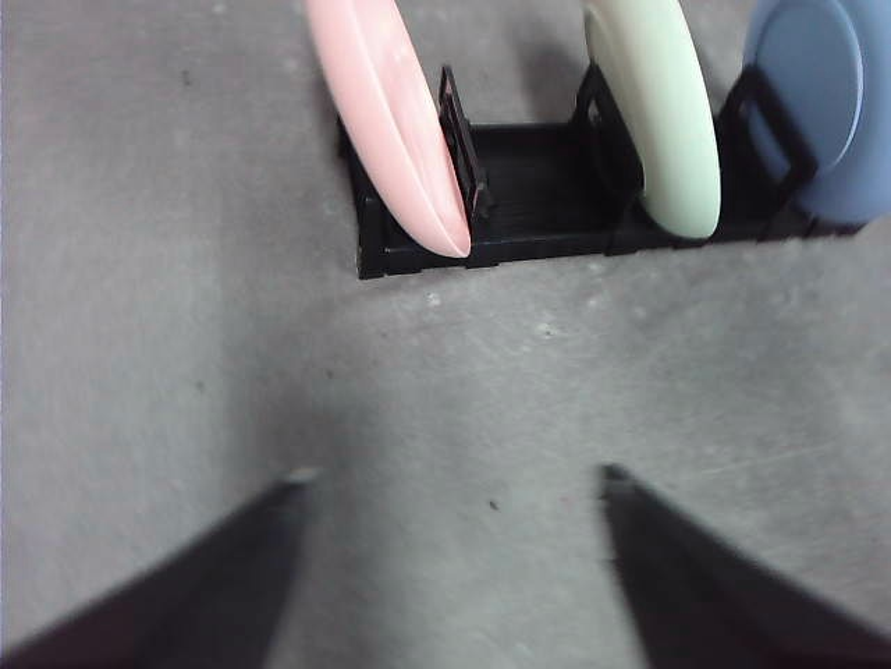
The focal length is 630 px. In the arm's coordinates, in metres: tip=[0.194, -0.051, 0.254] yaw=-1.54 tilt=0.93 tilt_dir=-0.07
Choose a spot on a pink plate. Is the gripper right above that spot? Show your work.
Pink plate: at (391, 120)
Where the gripper would land: (397, 645)
Error right in the picture ≈ -0.019 m
Error up in the picture ≈ 0.186 m
Picture right, in the arm's axes = (cos(yaw), sin(yaw)) = (cos(-1.54), sin(-1.54)) = (0.031, -1.000)
Picture up, in the arm's axes = (-sin(yaw), cos(yaw)) = (1.000, 0.031)
Move = error right × picture right + error up × picture up = -0.019 × (0.031, -1.000) + 0.186 × (1.000, 0.031) = (0.185, 0.025) m
New position = tip + move = (0.194, -0.051) + (0.185, 0.025) = (0.379, -0.026) m
Distance to move = √(0.185² + 0.025²) = 0.187 m
Lined up (within 0.02 m)? 0.187 ≥ 0.02, so no
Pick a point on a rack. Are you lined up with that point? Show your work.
Rack: at (536, 188)
Where the gripper would land: (397, 645)
Error right in the picture ≈ 0.088 m
Error up in the picture ≈ 0.301 m
Picture right, in the arm's axes = (cos(yaw), sin(yaw)) = (cos(-1.54), sin(-1.54)) = (0.031, -1.000)
Picture up, in the arm's axes = (-sin(yaw), cos(yaw)) = (1.000, 0.031)
Move = error right × picture right + error up × picture up = 0.088 × (0.031, -1.000) + 0.301 × (1.000, 0.031) = (0.304, -0.079) m
New position = tip + move = (0.194, -0.051) + (0.304, -0.079) = (0.498, -0.130) m
Distance to move = √(0.304² + (-0.079)²) = 0.314 m
Lined up (within 0.02 m)? 0.314 ≥ 0.02, so no
